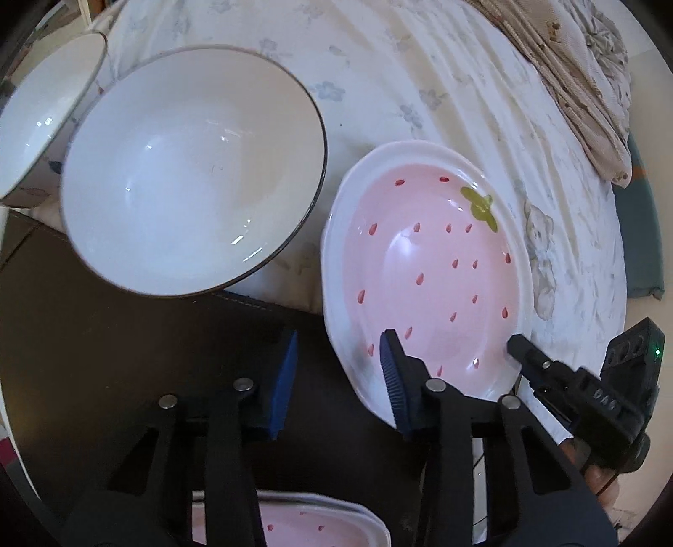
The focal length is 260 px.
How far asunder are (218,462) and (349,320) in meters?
0.084

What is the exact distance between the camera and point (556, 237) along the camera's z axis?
0.239 m

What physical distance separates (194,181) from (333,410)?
152mm

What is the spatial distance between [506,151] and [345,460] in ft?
1.048

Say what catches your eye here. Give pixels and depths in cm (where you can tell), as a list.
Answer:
- strawberry plate (425, 278): 17.0 cm
- white bowl (194, 173): 11.7 cm
- bear-print bedsheet (421, 84): 18.0 cm
- dark bench (105, 337)

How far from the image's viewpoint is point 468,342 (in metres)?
0.179

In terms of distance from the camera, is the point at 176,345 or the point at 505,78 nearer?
the point at 176,345

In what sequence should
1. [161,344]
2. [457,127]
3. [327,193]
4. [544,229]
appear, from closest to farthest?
[161,344] → [327,193] → [457,127] → [544,229]

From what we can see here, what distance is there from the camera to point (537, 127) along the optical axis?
24.2cm

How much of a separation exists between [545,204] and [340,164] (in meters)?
0.268

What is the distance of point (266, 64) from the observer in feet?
0.279

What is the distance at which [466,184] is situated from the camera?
0.184 m

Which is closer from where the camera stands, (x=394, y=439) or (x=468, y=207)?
(x=394, y=439)

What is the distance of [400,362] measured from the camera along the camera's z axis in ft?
0.305

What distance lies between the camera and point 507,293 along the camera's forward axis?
0.194 m

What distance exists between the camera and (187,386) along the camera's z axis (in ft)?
0.360

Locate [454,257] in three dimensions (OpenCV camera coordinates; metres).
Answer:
(0.088, -0.010, 0.182)

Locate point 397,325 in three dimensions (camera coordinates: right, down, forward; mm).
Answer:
(37, 34, 158)
